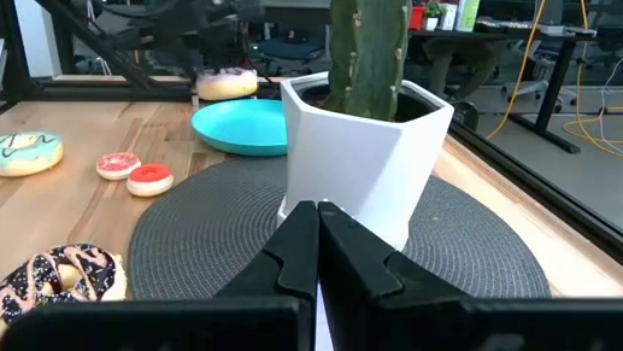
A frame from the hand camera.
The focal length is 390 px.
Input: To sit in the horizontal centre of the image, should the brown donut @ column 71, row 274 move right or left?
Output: Right.
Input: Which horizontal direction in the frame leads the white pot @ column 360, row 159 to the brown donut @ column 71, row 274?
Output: Left.
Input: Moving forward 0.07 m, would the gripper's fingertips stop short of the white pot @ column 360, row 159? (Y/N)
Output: Y.
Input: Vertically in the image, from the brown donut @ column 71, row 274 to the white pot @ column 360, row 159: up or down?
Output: Up.
